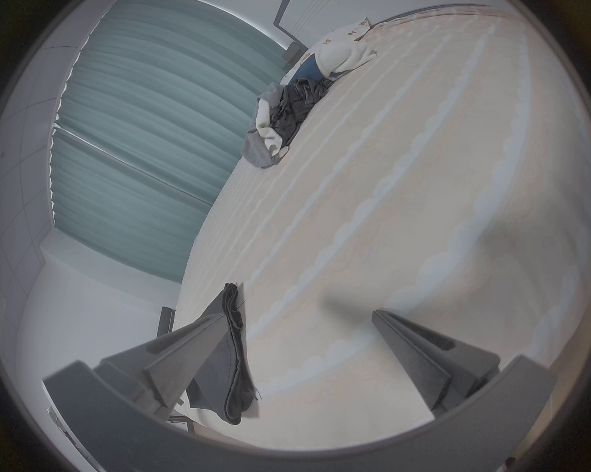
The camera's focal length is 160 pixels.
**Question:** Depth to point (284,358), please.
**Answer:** about 0.133 m

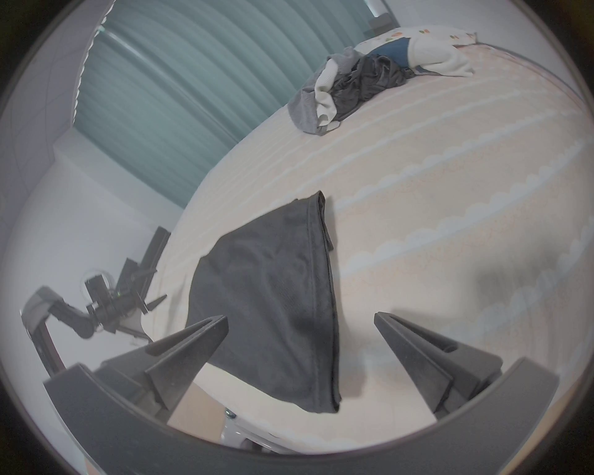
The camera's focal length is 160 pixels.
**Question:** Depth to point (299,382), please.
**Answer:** about 0.103 m

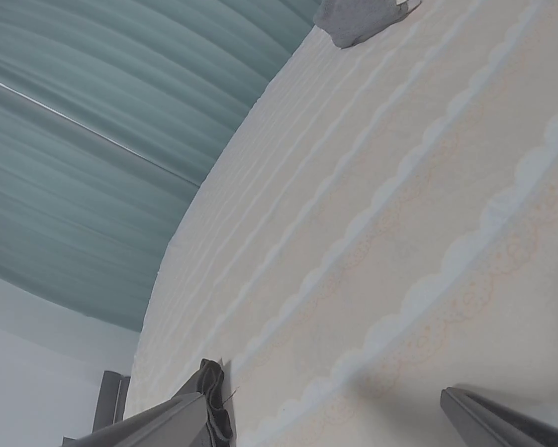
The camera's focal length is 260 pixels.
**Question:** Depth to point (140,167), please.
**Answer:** about 1.579 m

